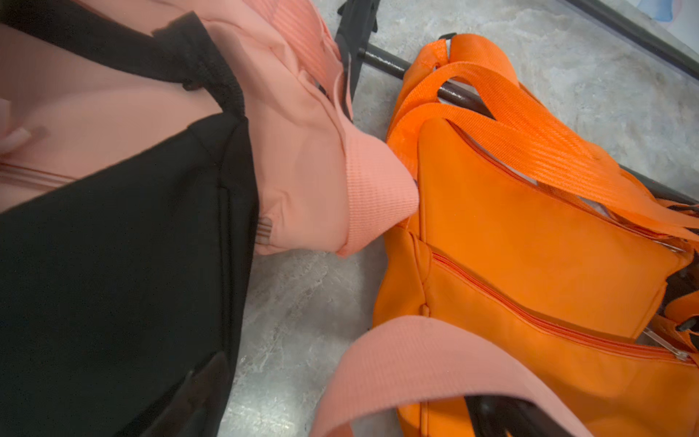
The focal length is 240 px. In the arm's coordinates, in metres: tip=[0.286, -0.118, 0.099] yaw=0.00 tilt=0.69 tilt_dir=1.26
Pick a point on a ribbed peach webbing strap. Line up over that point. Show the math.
Ribbed peach webbing strap: pixel (525, 137)
Going straight down, the gripper lands at: (315, 319)
Gap right in the image ≈ 0.143 m
Gap up in the image ≈ 0.122 m
Image right, in the arm's axes = (cos(yaw), sin(yaw)) = (cos(0.00), sin(0.00)) = (1.000, 0.000)
Image up, in the arm's axes = (-sin(yaw), cos(yaw)) = (0.000, 1.000)
Move = gap right × image right + gap up × image up = 0.143 × (1.000, 0.000) + 0.122 × (0.000, 1.000) = (0.143, 0.122) m
New position = tip + move = (0.286, -0.118) + (0.143, 0.122) = (0.429, 0.004) m
Length of the move = √(0.143² + 0.122²) = 0.188 m
Lined up before the move (within 0.02 m)? 0.188 ≥ 0.02, so no
